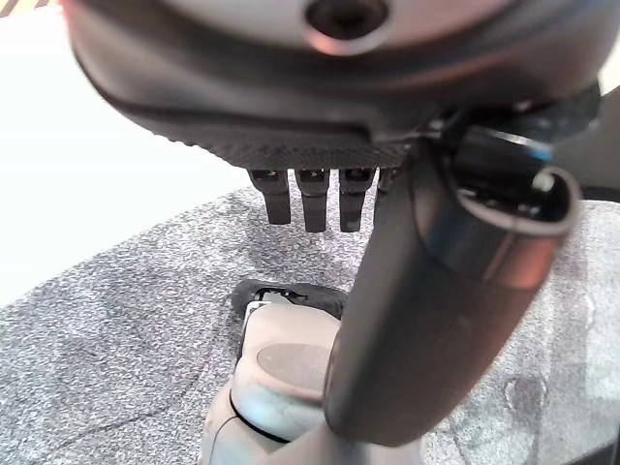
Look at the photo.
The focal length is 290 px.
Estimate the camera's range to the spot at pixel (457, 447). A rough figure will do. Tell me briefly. It's roughly 477 mm from the lens.
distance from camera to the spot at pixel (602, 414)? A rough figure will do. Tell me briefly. About 533 mm from the camera.
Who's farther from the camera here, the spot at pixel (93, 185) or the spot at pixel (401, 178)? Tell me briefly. The spot at pixel (93, 185).
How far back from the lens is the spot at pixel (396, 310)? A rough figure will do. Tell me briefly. About 70 mm from the camera.
